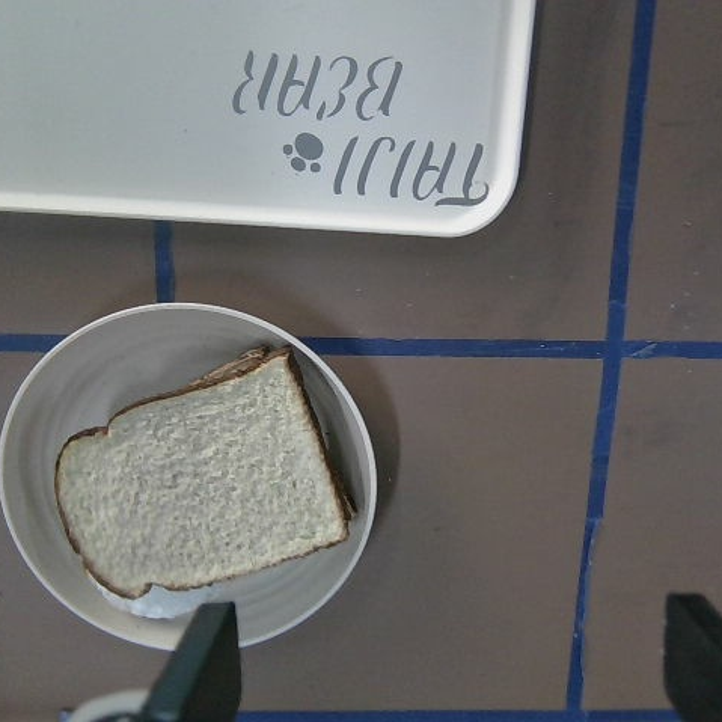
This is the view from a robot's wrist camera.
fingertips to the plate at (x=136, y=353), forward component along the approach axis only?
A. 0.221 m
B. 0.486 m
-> A
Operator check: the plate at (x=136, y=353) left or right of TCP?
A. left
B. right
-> A
